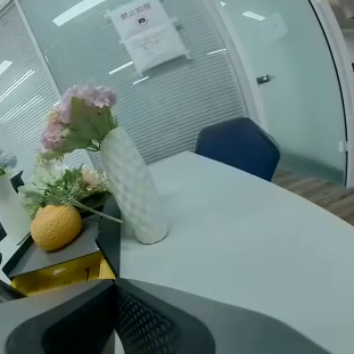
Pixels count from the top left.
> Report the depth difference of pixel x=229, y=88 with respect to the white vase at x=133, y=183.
About 81.3 centimetres
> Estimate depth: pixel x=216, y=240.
About 26.6 centimetres
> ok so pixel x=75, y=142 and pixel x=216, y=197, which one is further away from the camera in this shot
Pixel x=216, y=197
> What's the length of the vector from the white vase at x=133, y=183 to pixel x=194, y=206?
About 17.2 centimetres
